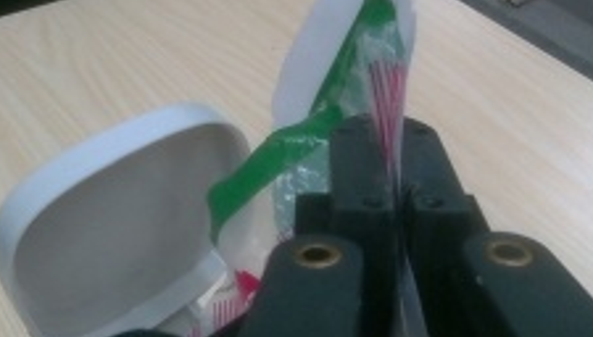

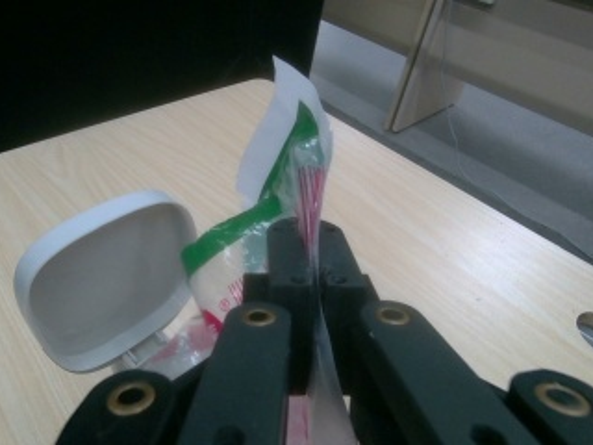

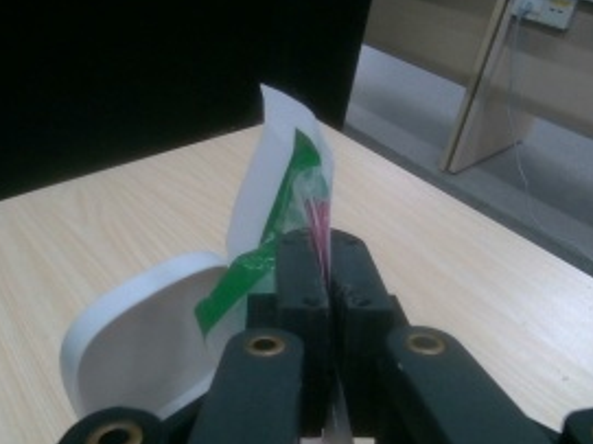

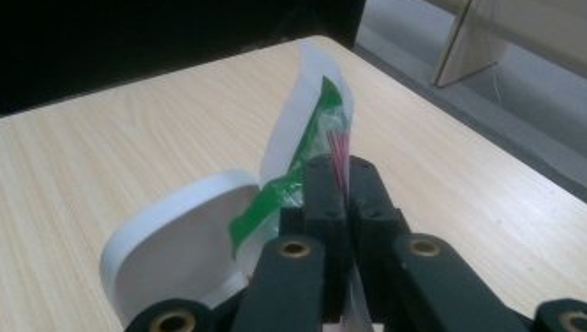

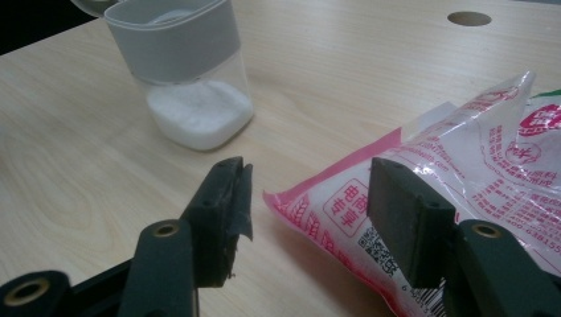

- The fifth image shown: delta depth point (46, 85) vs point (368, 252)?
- 8.7 inches.
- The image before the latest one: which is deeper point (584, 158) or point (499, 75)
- Point (499, 75).
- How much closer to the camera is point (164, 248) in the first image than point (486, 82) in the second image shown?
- 54.5 inches.
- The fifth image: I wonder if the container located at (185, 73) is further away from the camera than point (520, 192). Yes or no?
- Yes.
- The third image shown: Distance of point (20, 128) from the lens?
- 31.0 inches.
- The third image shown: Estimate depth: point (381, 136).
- 84.3 inches.
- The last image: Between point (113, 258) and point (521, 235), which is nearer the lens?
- Point (521, 235).
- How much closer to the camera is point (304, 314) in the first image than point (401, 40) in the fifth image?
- 11.2 inches.
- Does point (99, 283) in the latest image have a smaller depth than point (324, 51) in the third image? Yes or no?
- Yes.
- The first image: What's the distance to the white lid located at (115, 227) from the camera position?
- 6.2 inches.
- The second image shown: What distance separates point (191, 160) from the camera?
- 18.3 inches.
